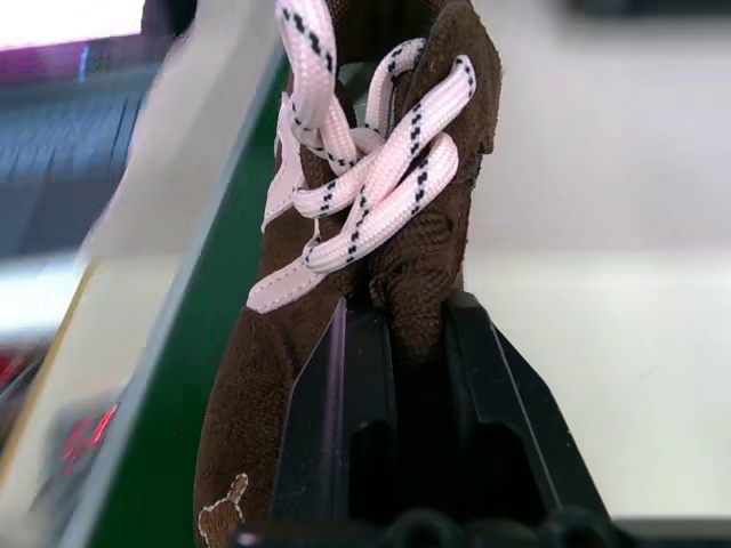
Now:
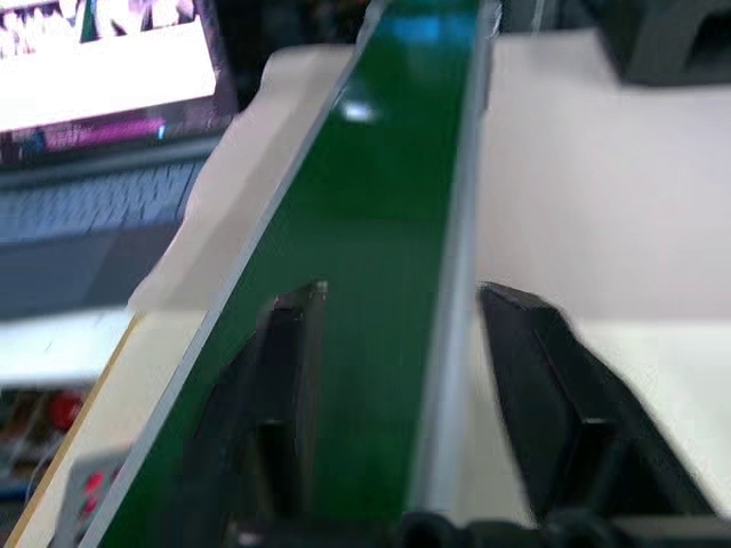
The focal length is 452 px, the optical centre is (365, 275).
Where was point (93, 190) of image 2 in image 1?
[9, 126]
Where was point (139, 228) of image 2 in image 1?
[72, 171]
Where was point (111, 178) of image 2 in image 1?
[29, 114]
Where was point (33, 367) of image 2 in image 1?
out of view
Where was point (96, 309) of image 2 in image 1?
[35, 259]
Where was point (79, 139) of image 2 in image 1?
out of view
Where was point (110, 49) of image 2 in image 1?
out of view
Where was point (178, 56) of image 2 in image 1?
out of view
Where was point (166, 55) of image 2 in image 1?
out of view
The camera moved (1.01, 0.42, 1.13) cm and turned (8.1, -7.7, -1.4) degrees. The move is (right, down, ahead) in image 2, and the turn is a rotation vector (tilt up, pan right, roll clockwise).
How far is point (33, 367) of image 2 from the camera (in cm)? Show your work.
Same point in image 1: out of view, so can't triangulate
Depth ≈ 32.9 cm
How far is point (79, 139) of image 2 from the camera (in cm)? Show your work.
Same point in image 1: out of view, so can't triangulate
Depth ≈ 48.1 cm
